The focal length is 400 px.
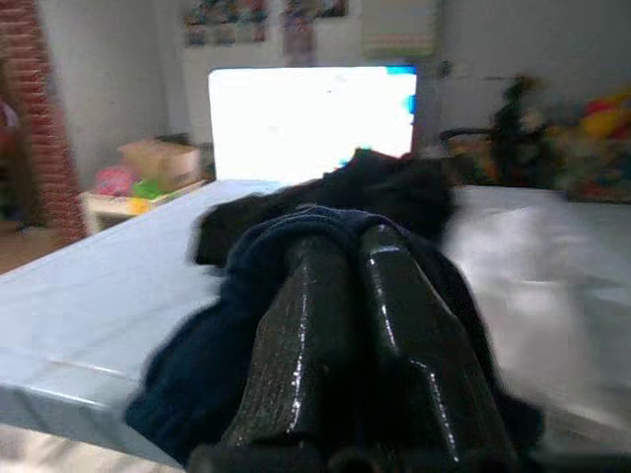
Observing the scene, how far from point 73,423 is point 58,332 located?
11.8 centimetres

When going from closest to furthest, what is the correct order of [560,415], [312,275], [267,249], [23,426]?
[312,275]
[267,249]
[560,415]
[23,426]

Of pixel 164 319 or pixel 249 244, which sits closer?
pixel 249 244

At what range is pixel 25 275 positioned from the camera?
0.490 m

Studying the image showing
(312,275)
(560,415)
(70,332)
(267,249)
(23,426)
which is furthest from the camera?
(70,332)

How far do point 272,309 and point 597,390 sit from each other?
264mm

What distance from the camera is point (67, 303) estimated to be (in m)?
0.422

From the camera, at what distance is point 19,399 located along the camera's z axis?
0.983ft

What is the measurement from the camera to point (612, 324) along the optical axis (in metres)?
0.382

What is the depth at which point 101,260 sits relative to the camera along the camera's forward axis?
1.738 ft

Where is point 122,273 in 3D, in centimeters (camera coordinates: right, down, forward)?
(-23.5, 5.0, 48.8)

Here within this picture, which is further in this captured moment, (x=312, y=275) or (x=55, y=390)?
(x=55, y=390)

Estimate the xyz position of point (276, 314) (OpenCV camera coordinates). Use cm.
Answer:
(-0.6, 1.4, 6.7)

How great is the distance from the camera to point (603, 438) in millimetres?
234

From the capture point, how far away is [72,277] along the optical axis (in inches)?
18.97

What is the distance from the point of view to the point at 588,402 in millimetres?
236

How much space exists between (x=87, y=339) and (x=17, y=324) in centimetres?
8.3

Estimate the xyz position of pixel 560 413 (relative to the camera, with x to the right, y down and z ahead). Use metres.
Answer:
(0.141, 0.104, 0.230)

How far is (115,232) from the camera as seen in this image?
641mm

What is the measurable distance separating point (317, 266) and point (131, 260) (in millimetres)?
513

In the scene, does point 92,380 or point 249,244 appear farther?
point 92,380

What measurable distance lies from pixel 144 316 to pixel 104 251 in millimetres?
211
